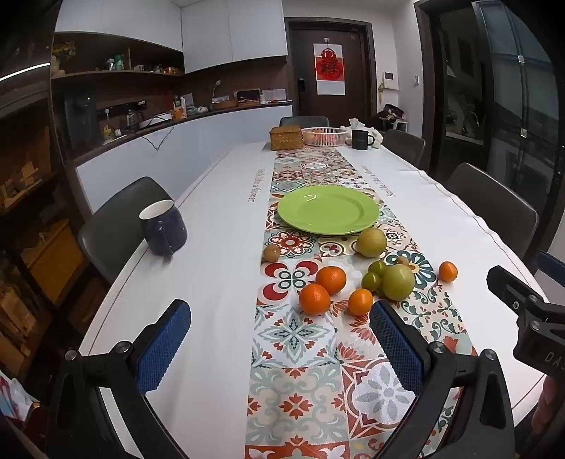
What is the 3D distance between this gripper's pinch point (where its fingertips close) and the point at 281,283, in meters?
0.188

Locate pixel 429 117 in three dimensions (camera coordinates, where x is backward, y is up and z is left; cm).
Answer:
(-141.7, 114.2, -139.4)

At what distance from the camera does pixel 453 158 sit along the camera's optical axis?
1588 millimetres

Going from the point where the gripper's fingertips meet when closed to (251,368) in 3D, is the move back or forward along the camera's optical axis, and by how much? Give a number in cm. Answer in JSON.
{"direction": "forward", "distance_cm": 8.2}

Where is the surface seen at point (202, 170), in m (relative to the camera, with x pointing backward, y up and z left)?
(-1.871, 0.658, 0.729)

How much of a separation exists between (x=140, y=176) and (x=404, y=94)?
2569 mm

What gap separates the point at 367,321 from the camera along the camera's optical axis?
24.8cm

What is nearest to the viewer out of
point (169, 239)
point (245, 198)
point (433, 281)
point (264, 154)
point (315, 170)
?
point (433, 281)

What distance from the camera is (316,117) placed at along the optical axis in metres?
1.411

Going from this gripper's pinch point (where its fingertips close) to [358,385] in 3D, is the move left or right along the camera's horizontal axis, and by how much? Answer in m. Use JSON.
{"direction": "right", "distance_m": 0.084}

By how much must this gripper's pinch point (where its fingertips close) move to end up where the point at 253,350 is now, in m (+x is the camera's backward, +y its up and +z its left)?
(-0.101, -0.095, 0.031)

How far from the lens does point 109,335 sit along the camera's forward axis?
23.8cm

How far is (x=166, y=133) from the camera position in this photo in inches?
48.75

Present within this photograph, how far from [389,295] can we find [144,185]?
684mm

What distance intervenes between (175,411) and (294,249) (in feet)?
1.015

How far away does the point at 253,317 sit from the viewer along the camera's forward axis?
0.890 feet

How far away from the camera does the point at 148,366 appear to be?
61 mm

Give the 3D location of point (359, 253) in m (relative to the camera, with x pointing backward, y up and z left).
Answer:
(-0.355, -0.023, -0.137)

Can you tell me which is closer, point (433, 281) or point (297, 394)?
point (297, 394)

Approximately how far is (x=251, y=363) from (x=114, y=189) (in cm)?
107.9

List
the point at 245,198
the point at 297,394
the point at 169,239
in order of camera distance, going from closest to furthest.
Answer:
the point at 297,394 < the point at 169,239 < the point at 245,198

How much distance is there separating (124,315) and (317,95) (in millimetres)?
2635

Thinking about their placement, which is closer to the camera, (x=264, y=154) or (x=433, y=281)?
(x=433, y=281)

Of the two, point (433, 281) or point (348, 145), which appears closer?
point (433, 281)

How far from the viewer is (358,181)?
61.9 centimetres

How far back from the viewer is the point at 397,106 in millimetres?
1890

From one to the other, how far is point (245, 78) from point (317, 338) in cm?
245.9
